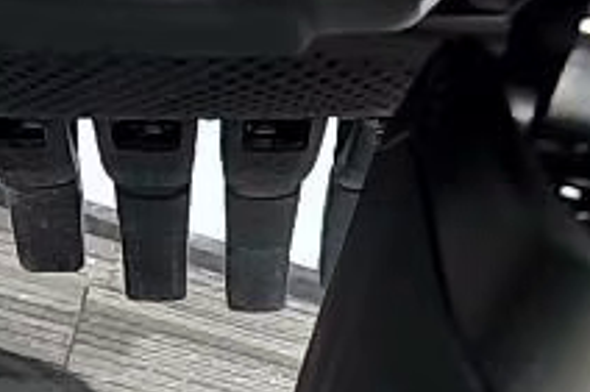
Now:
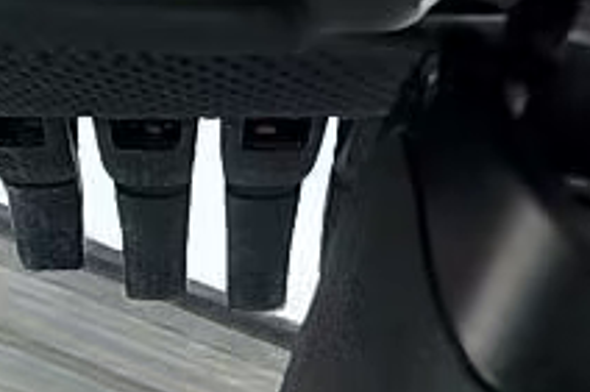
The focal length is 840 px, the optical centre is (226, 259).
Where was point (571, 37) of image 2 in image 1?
on the gripper
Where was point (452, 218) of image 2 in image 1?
on the gripper
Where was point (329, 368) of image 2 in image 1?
on the gripper
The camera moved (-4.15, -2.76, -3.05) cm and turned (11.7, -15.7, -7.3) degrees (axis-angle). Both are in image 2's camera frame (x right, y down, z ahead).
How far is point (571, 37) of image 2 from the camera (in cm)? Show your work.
In image 1: it moves with the camera, so can't triangulate
Depth by eye ≈ 5.2 cm
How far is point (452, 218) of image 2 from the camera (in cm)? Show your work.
In image 1: it moves with the camera, so can't triangulate
Depth by eye ≈ 5.6 cm
